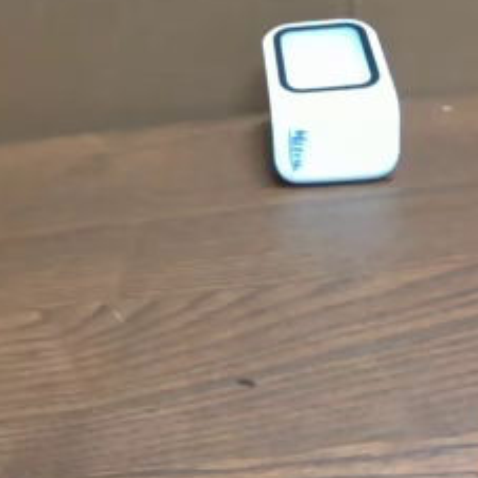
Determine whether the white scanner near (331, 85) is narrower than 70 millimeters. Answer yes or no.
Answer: No.
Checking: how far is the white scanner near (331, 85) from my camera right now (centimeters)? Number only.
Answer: 49.7
